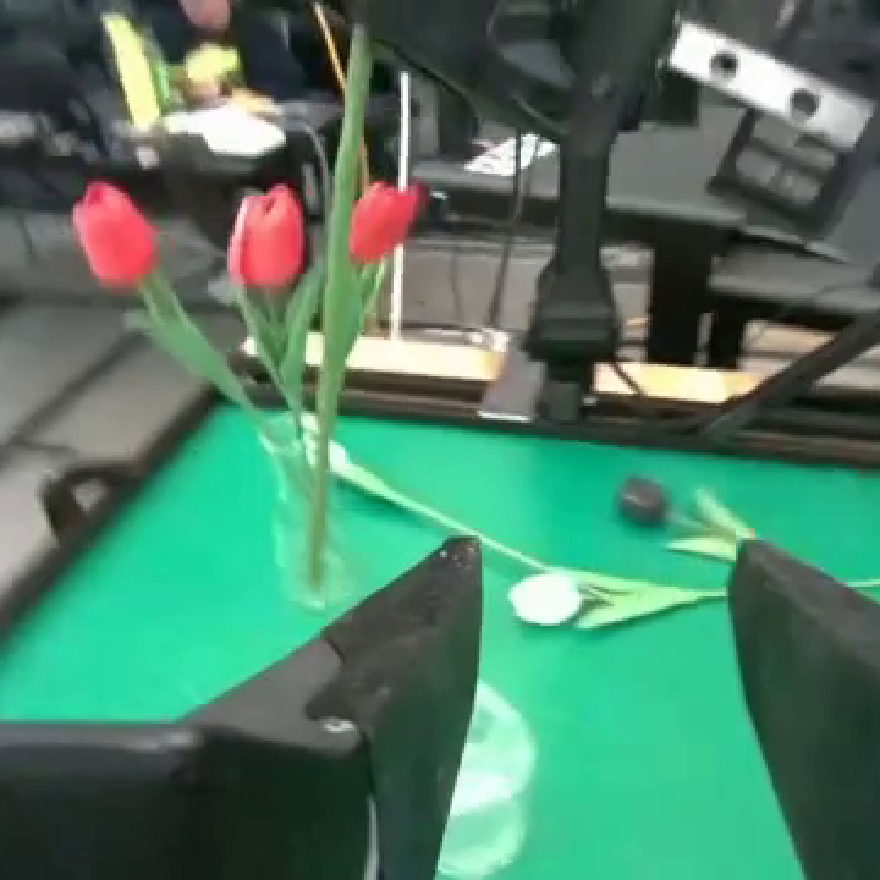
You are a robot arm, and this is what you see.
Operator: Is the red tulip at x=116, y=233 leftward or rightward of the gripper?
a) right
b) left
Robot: b
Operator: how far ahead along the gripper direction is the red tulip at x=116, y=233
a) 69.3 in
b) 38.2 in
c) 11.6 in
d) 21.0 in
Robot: c
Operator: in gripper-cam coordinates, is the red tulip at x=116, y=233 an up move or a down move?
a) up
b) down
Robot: a
